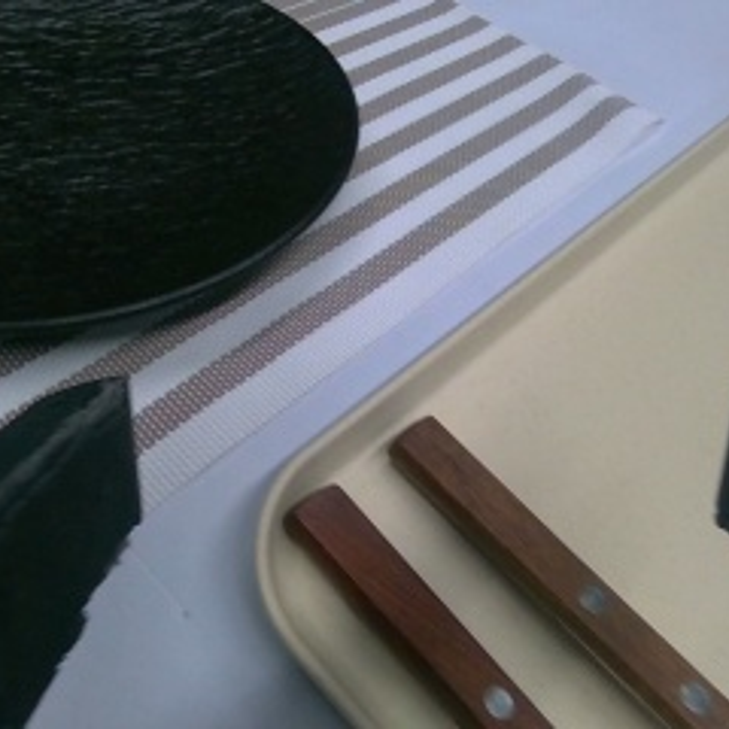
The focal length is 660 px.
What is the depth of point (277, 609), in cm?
14.2
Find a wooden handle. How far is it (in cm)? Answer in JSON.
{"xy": [463, 487], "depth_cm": 16.8}
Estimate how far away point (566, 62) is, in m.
0.335
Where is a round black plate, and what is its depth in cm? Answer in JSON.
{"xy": [22, 165], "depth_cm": 22.5}
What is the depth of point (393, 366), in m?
0.204
